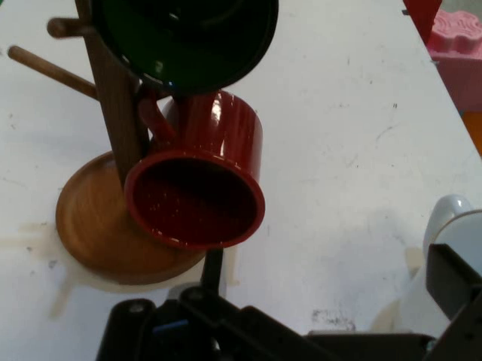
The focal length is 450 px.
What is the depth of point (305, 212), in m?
0.422
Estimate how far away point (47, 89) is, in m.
0.535
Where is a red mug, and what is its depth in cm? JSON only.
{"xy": [194, 195], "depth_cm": 39.2}
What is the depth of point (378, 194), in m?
0.439
